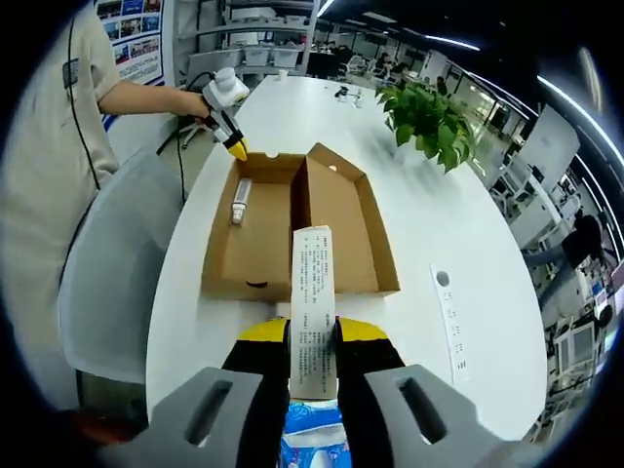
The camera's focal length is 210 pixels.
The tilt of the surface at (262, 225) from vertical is 89 deg.
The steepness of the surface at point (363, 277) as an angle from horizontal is 31 deg.
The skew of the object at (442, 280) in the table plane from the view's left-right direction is 83 deg.
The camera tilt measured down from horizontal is 53 deg.
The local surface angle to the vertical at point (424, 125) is 13 deg.
